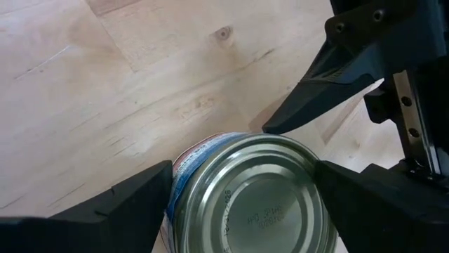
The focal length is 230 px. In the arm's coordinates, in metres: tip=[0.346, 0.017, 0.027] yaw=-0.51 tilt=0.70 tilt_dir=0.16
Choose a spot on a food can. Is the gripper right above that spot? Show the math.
Food can: at (247, 207)
Where the gripper would land: (247, 168)
Offset right in the image ≈ -0.007 m
Offset up in the image ≈ -0.016 m
Image right, in the arm's axes = (cos(yaw), sin(yaw)) = (cos(-0.51), sin(-0.51)) = (0.873, -0.488)
Image up, in the arm's axes = (-sin(yaw), cos(yaw)) = (0.488, 0.873)
Move = offset right × image right + offset up × image up = -0.007 × (0.873, -0.488) + (-0.016) × (0.488, 0.873) = (-0.014, -0.011) m
New position = tip + move = (0.346, 0.017) + (-0.014, -0.011) = (0.332, 0.006) m
Distance to move = √((-0.014)² + (-0.011)²) = 0.018 m
Lined up (within 0.02 m)? 0.018 < 0.02, so yes
